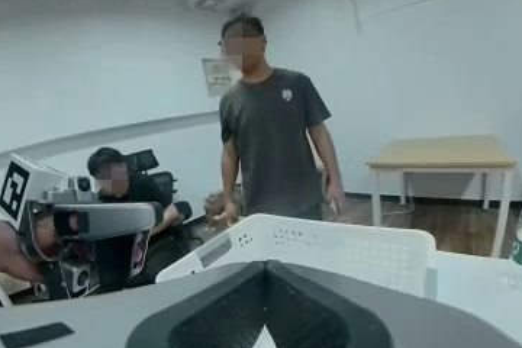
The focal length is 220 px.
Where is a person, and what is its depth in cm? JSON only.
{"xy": [273, 139], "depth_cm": 95.9}
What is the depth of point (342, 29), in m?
2.33
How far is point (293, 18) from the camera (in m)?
2.74
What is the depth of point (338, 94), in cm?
259.1
